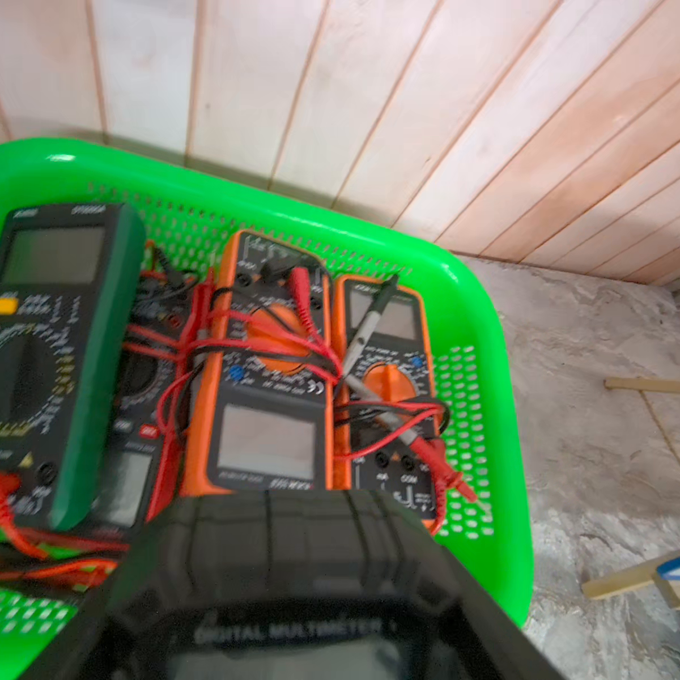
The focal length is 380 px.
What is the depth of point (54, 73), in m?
0.262
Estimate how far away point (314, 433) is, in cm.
22.3
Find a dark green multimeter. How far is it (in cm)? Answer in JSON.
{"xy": [35, 398], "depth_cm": 19.1}
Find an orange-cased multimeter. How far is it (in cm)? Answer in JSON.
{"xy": [258, 445], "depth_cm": 20.6}
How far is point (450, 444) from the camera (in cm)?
29.0
